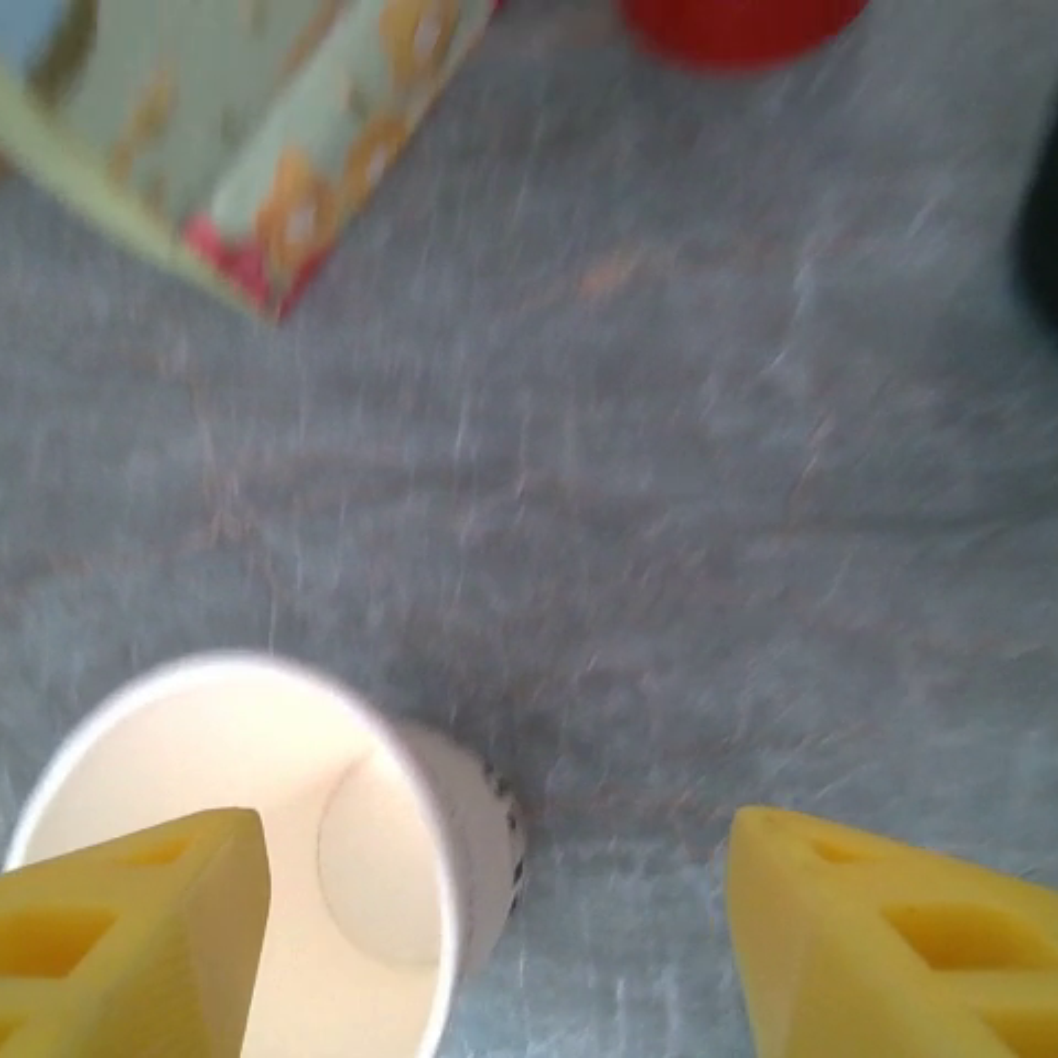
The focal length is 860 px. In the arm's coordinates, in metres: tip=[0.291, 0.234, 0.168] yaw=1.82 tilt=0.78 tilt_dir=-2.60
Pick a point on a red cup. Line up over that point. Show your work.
Red cup: pixel (721, 38)
Spot straight below the gripper: (652, 801)
Gap right in the picture ≈ 0.037 m
Gap up in the picture ≈ 0.231 m
Picture right, in the arm's axes = (cos(yaw), sin(yaw)) = (cos(1.82), sin(1.82)) = (-0.247, 0.969)
Picture up, in the arm's axes = (-sin(yaw), cos(yaw)) = (-0.969, -0.247)
Move = gap right · picture right + gap up · picture up = 0.037 · (-0.247, 0.969) + 0.231 · (-0.969, -0.247) = (-0.233, -0.021) m
New position = tip + move = (0.291, 0.234) + (-0.233, -0.021) = (0.058, 0.213) m
Distance to move = √((-0.233)² + (-0.021)²) = 0.234 m
Already lined up (within 0.02 m)? 0.234 ≥ 0.02, so no
